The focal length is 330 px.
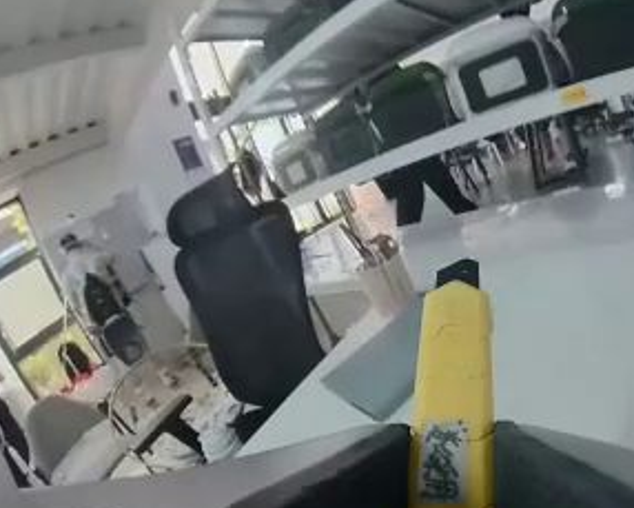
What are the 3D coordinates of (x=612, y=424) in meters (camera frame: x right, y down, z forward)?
(0.240, 0.154, 0.192)

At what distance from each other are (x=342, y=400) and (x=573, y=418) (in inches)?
11.88

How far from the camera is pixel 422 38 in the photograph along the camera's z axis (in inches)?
52.25

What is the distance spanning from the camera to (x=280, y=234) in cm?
99.4

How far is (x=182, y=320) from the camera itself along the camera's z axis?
4549 millimetres

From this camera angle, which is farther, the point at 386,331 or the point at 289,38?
the point at 289,38

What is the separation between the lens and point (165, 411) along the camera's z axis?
1098 millimetres

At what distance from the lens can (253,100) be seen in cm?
134.6

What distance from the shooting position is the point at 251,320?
3.615ft

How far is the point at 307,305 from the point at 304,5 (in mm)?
1090

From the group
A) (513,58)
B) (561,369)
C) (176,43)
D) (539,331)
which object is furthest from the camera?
(176,43)

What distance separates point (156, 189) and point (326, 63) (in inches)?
172.96

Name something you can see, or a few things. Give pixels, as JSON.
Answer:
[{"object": "yellow utility knife", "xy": [448, 353]}]

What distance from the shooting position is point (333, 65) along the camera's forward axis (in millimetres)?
1402

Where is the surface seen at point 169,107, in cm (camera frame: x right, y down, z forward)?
(-243.0, -224.6, 537.0)

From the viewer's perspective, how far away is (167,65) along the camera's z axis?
537.4 centimetres

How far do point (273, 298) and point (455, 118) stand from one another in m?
0.800

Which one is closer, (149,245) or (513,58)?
(513,58)
